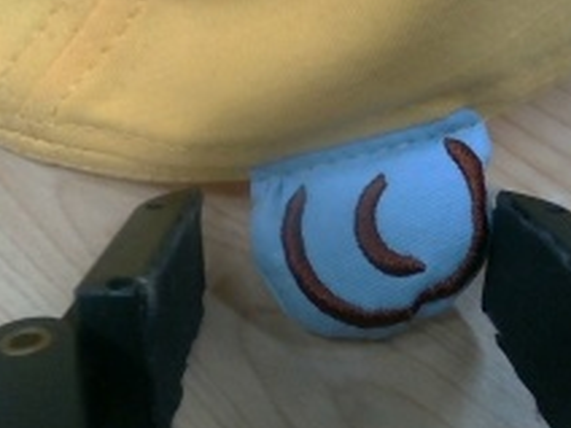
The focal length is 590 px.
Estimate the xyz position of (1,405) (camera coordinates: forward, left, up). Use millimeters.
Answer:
(56, 27, -18)

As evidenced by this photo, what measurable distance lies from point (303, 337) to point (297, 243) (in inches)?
0.87

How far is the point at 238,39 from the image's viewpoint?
0.287ft

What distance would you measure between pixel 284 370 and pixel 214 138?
0.043 m

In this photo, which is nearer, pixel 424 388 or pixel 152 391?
pixel 152 391

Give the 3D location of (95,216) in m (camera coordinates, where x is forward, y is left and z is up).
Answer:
(0.114, 0.037, -0.001)

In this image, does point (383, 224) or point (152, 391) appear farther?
point (383, 224)

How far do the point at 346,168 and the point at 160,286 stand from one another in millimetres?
39

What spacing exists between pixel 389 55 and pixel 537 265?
0.036 meters

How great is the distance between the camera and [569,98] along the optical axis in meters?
0.139

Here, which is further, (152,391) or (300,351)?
(300,351)

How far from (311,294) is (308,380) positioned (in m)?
0.019

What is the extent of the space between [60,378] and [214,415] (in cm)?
4.6

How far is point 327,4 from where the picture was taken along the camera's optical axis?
0.268ft

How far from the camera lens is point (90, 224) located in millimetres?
114

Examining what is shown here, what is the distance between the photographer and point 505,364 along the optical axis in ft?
0.360

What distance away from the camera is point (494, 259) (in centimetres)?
9.0

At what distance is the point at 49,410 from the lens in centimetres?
5.5

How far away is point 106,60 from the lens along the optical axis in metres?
0.095

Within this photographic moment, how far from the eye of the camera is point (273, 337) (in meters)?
0.108

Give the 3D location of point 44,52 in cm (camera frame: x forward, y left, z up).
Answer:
(9.7, 4.0, 2.7)
